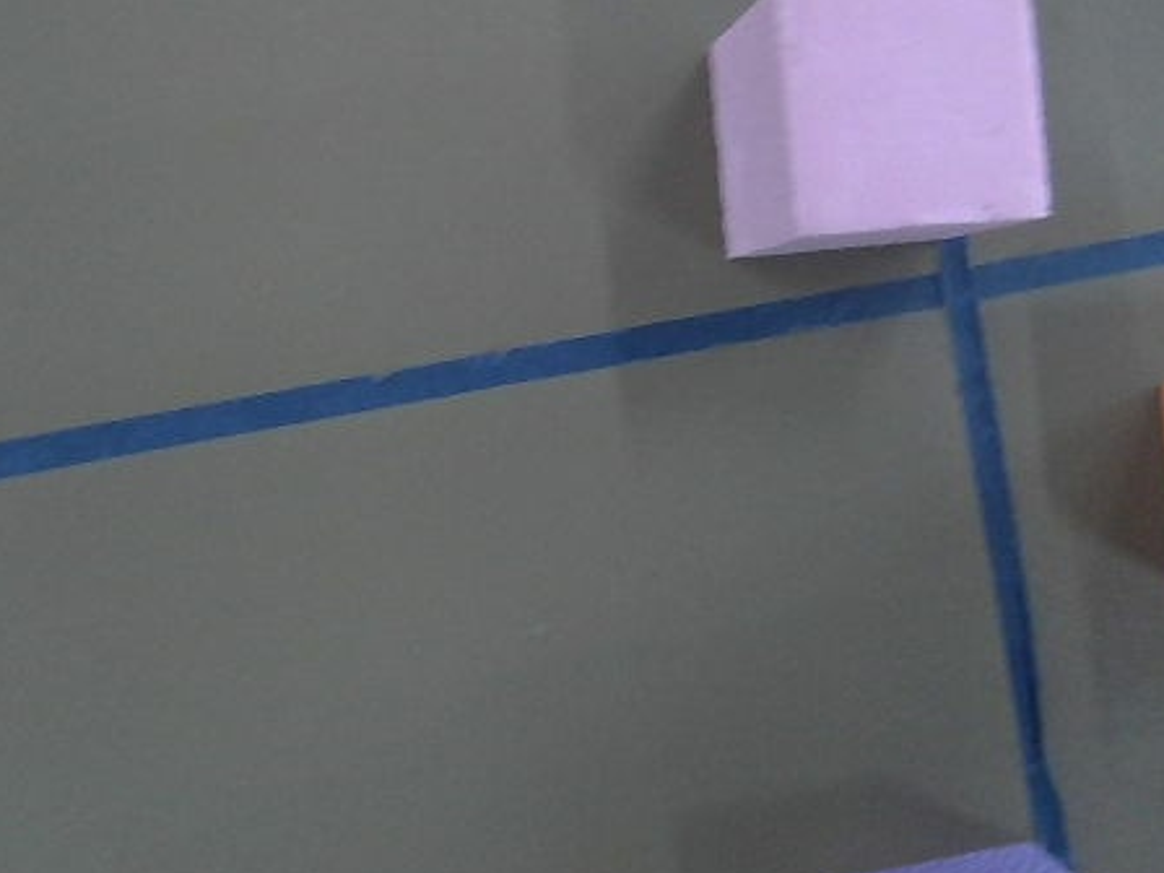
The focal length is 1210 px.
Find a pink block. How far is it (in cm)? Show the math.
Pixel: (882, 118)
Edge pixels: (715, 125), (1041, 96)
Span in the image = √((1041 − 715)² + (125 − 96)²) = 327 px
Real span ≈ 8.3 cm
Depth = focal length × real span ÷ span in the image = 1210 × 8.3 ÷ 327 = 30.7 cm
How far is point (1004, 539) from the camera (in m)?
0.34
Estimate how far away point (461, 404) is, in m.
0.33
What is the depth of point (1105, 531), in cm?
34.6
